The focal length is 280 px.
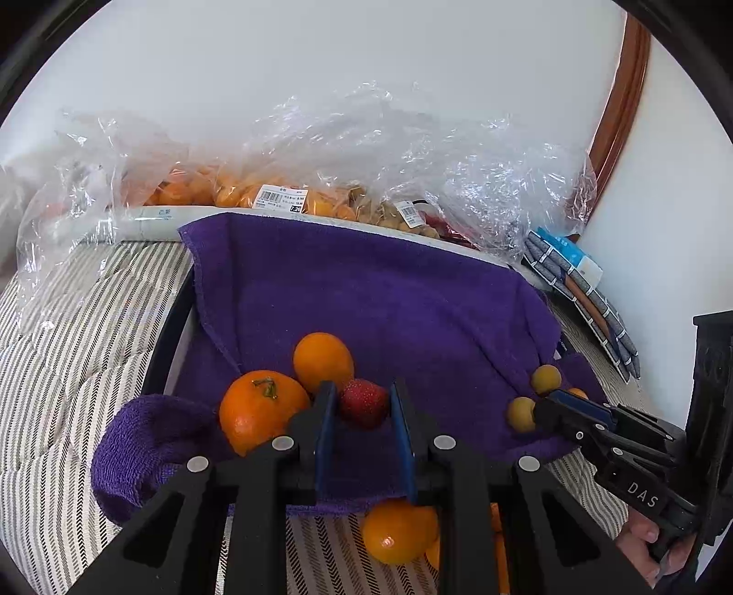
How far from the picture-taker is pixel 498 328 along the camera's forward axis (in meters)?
0.243

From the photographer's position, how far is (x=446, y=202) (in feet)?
1.062

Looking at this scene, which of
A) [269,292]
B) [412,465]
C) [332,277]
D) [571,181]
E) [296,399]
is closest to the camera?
[412,465]

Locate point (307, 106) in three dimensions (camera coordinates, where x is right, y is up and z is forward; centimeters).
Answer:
(-6.9, 26.5, 27.7)

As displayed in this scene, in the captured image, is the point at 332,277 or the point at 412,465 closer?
the point at 412,465

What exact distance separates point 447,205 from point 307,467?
33.5 cm

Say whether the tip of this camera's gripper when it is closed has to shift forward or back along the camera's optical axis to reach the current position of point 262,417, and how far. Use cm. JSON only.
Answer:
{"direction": "back", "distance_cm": 3.1}

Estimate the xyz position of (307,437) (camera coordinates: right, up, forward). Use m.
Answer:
(-0.017, -0.037, 0.080)

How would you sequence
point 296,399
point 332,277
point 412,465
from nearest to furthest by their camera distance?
point 412,465
point 296,399
point 332,277

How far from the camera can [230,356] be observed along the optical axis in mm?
145

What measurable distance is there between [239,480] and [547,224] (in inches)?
16.16

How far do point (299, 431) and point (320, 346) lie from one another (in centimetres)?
6.3

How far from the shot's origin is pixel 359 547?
0.325 feet

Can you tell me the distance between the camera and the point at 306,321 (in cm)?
19.0

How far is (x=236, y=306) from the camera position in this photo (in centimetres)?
17.7

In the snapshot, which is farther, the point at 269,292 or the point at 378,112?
the point at 378,112

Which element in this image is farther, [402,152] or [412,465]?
[402,152]

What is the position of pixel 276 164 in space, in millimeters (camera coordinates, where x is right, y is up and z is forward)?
(-104, 185, 295)

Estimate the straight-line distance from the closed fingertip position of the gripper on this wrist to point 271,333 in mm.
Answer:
75

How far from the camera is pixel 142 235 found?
19.8 centimetres

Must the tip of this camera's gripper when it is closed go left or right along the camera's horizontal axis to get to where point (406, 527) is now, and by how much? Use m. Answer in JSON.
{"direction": "right", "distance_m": 0.018}

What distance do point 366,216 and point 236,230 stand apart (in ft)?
0.517

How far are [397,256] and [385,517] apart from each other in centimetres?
21.7

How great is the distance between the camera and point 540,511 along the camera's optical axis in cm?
4.5

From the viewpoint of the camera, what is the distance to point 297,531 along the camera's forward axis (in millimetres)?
98

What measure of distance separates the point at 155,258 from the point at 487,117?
46.5 centimetres

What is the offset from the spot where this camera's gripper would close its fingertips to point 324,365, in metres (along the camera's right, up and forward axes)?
(-0.018, 0.010, 0.008)
